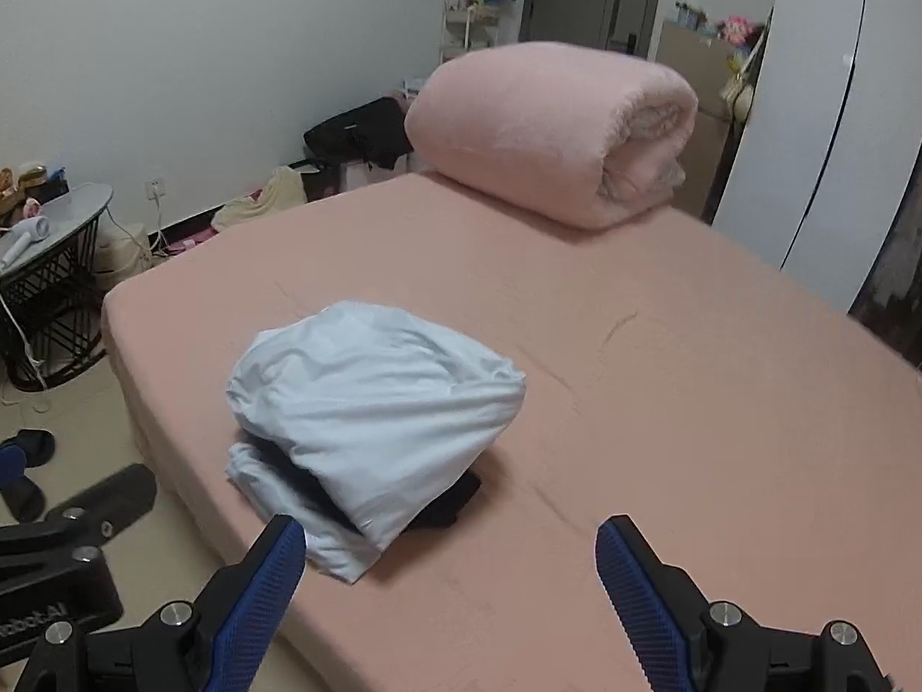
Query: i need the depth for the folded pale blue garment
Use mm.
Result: The depth is 405 millimeters.
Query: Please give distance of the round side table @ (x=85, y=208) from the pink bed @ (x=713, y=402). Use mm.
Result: Straight line: 1860 millimeters.
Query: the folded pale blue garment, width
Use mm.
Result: I'd put it at 267 millimeters.
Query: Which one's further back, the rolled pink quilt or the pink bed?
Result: It would be the rolled pink quilt.
